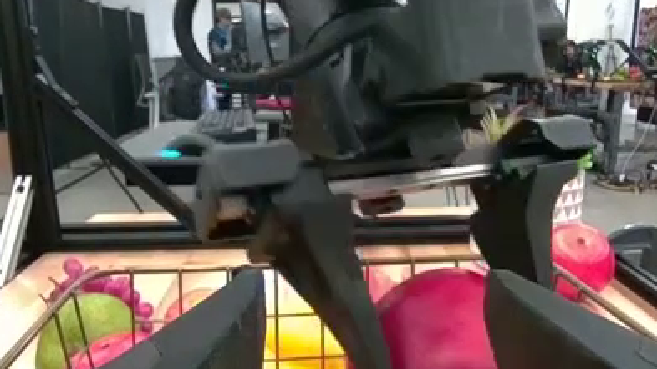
Operator: Calculate the distance from the spot at pixel column 164, row 171 to the spot at pixel column 371, row 169. (in centimetres)
Robot: It's about 87.7 cm.
Operator: which is deeper the spot at pixel column 499, row 177 or the spot at pixel column 74, row 237
Robot: The spot at pixel column 74, row 237 sits farther back.
Operator: Which is farther away in this picture, the spot at pixel column 457, row 157 or the spot at pixel column 333, row 219?
Robot: The spot at pixel column 457, row 157, I'd say.
Operator: Estimate depth: the spot at pixel column 616, row 176. (in centimetres)
Robot: The camera is 461.6 cm from the spot at pixel column 616, row 176.
Operator: What's the camera's distance to the spot at pixel column 371, row 169? (in centimetres)
Robot: The spot at pixel column 371, row 169 sits about 23.2 cm away.
